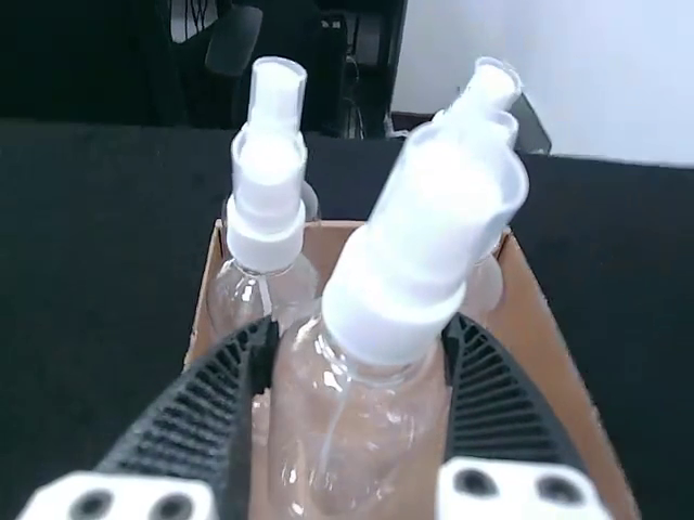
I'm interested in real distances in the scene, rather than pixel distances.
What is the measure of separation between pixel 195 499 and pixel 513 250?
21.5 cm

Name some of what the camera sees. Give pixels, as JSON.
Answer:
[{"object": "bottle", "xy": [412, 249]}]

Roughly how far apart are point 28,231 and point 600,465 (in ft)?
1.09

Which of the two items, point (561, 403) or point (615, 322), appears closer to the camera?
point (561, 403)

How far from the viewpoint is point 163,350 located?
254 millimetres

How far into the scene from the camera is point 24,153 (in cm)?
36.5

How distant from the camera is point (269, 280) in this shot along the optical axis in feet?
0.51

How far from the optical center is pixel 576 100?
3.314 feet

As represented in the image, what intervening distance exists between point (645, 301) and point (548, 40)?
3.290ft

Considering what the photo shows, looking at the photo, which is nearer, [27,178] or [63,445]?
[63,445]

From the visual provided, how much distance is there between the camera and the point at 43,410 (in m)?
0.23

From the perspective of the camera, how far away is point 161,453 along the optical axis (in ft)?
0.28

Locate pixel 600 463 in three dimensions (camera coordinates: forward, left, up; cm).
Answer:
(18.1, -9.5, -7.7)

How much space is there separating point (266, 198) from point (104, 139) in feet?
1.01

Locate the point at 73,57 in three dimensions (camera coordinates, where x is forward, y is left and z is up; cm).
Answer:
(61.5, 33.3, 24.3)

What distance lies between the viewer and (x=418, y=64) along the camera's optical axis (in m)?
1.59

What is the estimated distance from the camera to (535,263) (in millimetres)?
309

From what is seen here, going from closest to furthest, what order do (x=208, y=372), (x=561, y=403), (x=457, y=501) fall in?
(x=457, y=501)
(x=208, y=372)
(x=561, y=403)
